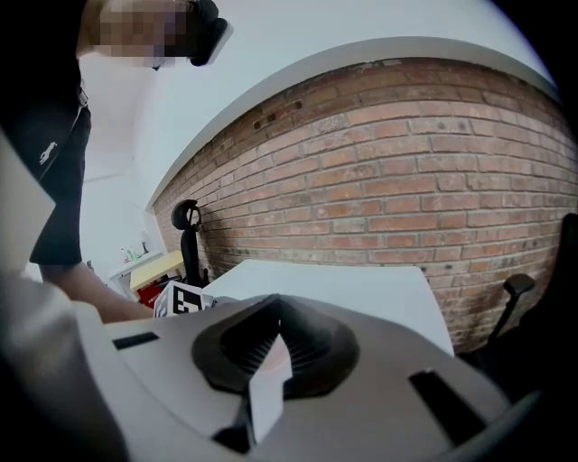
The distance between the lens and the table at (360, 284) is 37 cm.
The surface at (164, 256) is more remote from the camera than the surface at (178, 183) by 26 cm.
Of the two, the surface at (274, 278) and the surface at (382, 259), the one nearest the camera is the surface at (382, 259).
The surface at (213, 250) is at a depth of 89 cm.
